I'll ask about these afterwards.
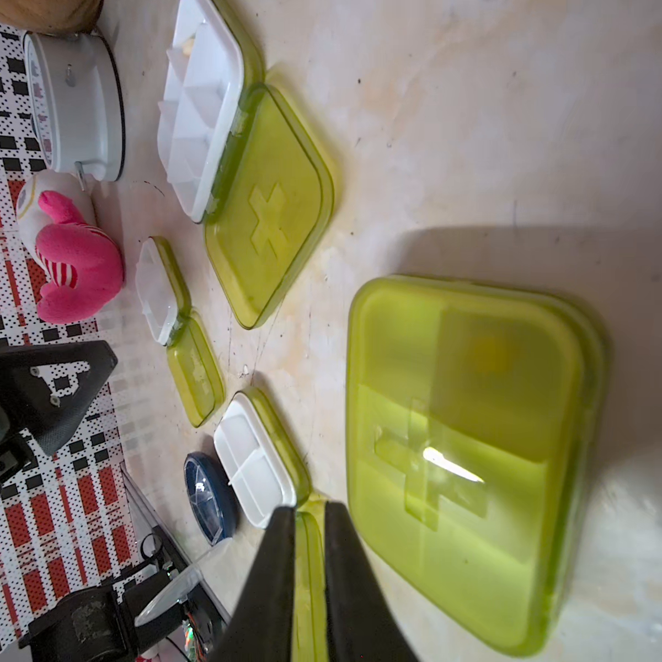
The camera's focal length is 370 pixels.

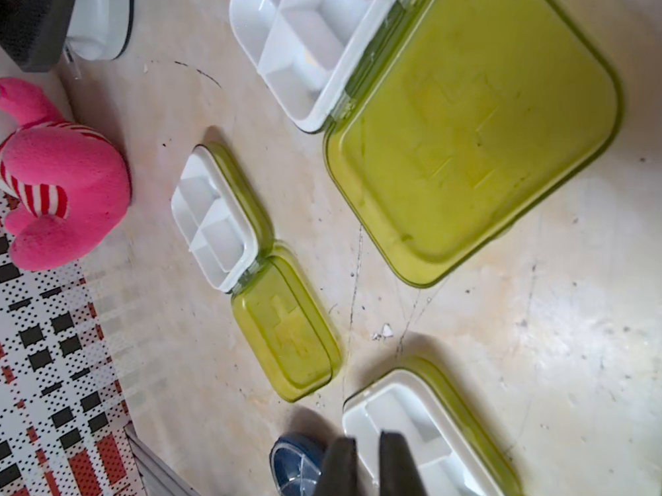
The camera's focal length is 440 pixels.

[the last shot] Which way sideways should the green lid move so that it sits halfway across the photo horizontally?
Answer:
left
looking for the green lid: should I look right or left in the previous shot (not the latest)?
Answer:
right
